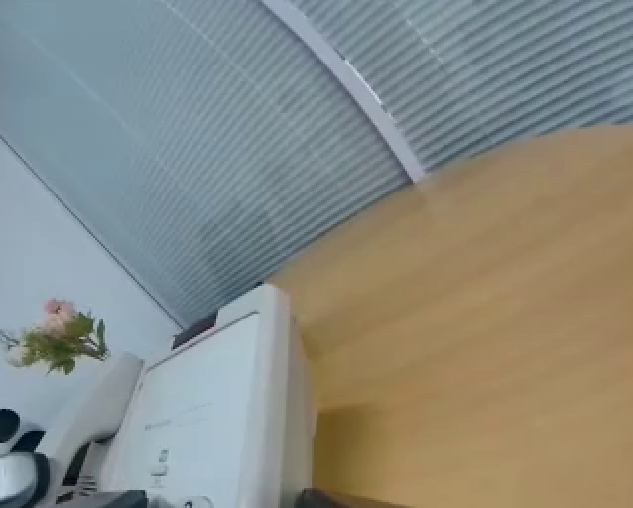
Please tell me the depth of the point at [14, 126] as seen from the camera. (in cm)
91.0 centimeters
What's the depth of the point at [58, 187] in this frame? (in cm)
103.1 centimeters
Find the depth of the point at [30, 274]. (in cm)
98.6 centimeters
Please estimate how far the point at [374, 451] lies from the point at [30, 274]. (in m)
1.554 meters
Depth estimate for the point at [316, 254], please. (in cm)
70.2 centimeters
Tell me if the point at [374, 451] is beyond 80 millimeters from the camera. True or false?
true
